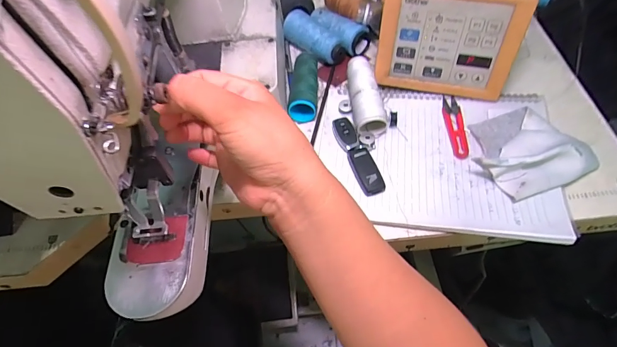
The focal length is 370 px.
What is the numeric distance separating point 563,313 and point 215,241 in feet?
2.889

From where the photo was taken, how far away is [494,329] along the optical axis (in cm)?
98.6

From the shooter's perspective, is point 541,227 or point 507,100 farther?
point 507,100

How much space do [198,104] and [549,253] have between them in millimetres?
912

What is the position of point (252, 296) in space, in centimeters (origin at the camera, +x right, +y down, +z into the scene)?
(-14.6, 32.0, 94.9)

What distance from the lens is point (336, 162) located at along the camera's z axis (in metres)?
0.496

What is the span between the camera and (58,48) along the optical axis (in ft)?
0.577

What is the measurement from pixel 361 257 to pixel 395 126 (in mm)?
283

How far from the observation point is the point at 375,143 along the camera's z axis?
0.500m

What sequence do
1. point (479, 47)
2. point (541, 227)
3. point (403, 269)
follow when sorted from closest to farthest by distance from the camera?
point (403, 269) → point (541, 227) → point (479, 47)

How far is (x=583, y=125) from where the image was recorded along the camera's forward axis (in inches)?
20.07

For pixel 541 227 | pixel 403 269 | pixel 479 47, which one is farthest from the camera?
pixel 479 47

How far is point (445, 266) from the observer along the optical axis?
963 mm

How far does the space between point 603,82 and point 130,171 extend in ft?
3.726

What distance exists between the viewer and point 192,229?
0.325 metres

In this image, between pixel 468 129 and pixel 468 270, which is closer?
pixel 468 129

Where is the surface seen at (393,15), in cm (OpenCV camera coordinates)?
(10.9, -20.3, 47.8)

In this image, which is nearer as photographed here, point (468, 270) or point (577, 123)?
point (577, 123)

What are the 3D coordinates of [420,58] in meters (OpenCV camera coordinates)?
(0.151, -0.155, 0.503)

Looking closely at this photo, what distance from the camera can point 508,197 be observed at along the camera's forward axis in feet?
1.434

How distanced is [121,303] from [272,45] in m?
0.330

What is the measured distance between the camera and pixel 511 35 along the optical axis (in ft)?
1.480

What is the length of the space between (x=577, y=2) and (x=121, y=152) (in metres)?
1.103
